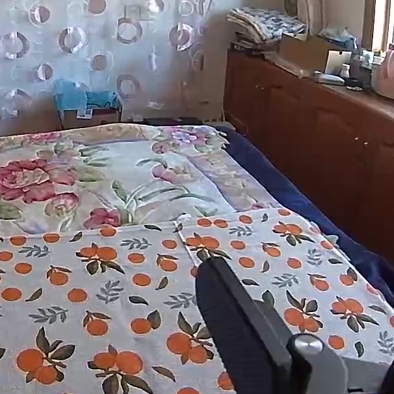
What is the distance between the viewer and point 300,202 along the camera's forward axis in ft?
3.967

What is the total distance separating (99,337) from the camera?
1.099 ft

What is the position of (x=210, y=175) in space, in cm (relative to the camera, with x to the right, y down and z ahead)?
(4.4, -6.9, 129.7)

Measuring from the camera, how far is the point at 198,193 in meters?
1.166

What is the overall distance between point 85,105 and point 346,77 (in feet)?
4.361

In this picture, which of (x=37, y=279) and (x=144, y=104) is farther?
(x=144, y=104)

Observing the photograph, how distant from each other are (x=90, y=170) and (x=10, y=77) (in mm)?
1041

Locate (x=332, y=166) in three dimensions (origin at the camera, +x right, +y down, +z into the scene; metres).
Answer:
(0.614, -0.121, 1.720)

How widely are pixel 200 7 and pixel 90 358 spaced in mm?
2141

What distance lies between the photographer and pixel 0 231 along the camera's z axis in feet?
2.773

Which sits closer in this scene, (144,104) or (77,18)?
(77,18)

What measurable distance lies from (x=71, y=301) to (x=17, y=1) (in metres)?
1.852

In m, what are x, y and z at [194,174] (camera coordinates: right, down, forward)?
(-0.007, -0.070, 1.277)

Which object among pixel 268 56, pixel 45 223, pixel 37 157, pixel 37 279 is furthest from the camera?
pixel 268 56

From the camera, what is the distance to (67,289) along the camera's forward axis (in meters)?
0.379

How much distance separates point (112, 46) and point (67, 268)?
1.851 m

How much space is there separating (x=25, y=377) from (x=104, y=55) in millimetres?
1986

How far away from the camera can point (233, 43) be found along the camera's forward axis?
227.3 centimetres

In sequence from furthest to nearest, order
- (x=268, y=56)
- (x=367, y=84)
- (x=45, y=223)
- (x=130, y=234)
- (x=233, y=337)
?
(x=268, y=56) → (x=367, y=84) → (x=45, y=223) → (x=130, y=234) → (x=233, y=337)

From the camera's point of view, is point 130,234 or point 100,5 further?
point 100,5

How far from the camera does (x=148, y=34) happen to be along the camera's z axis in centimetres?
203.6

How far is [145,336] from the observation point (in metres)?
0.347

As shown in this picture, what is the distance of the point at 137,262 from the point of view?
43.7 cm
